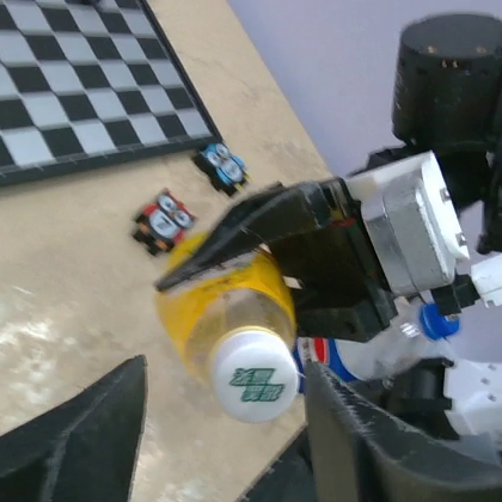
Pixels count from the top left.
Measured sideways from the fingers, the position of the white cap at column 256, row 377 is 1 cm right.
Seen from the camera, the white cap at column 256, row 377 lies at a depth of 16 cm.
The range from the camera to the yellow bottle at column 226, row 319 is 19 cm.
